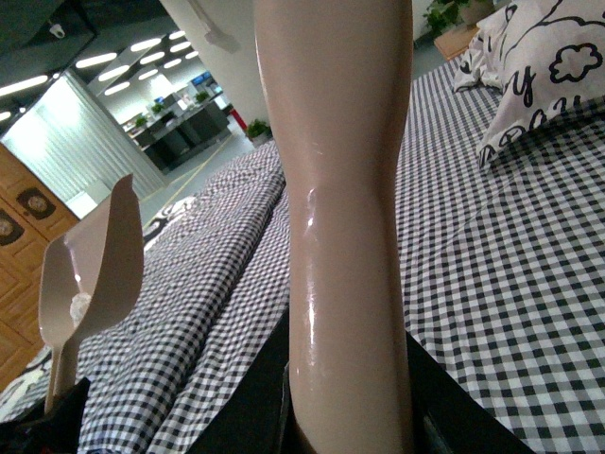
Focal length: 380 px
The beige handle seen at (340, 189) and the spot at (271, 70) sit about 3.6 centimeters from each other.
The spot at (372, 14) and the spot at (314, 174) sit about 4.0 centimeters from each other.
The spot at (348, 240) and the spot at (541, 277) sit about 51.4 centimeters from each other.
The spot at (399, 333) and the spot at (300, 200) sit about 3.3 centimeters from each other.
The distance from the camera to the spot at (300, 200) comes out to 7.9 centimeters.
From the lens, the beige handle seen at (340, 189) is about 7.6 centimeters away.
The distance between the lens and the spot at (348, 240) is 7.3 centimeters.
